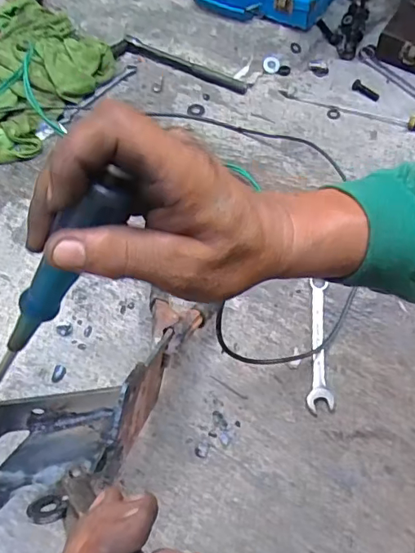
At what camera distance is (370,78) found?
0.829 m

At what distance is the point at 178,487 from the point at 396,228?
0.339 metres

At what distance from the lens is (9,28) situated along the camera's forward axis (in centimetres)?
82.5

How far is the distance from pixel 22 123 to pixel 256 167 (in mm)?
339

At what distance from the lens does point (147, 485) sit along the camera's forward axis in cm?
51.0

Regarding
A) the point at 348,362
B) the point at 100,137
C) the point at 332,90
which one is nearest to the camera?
the point at 100,137

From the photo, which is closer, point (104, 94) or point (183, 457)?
point (183, 457)

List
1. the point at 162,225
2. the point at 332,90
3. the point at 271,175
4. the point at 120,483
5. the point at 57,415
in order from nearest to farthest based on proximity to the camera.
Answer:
the point at 162,225
the point at 57,415
the point at 120,483
the point at 271,175
the point at 332,90

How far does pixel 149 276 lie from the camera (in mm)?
231

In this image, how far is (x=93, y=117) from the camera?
194mm

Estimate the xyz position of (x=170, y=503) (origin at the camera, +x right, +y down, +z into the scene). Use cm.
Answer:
(-3.5, 21.2, 50.2)

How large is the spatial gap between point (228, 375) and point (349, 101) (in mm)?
486

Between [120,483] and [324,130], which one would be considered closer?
[120,483]

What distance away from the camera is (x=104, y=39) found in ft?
2.894

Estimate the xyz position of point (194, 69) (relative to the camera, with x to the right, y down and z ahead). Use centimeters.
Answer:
(-2.2, -34.1, 83.0)

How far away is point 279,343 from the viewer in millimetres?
581

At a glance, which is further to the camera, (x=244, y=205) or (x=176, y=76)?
(x=176, y=76)

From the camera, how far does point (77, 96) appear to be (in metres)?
0.783

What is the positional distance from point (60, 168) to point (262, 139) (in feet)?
1.923

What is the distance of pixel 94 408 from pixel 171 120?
48.7 cm

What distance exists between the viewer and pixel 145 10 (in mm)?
912

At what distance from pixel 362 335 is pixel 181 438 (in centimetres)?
22.8

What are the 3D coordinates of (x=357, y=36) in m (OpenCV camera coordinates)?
(0.251, -0.403, 0.843)
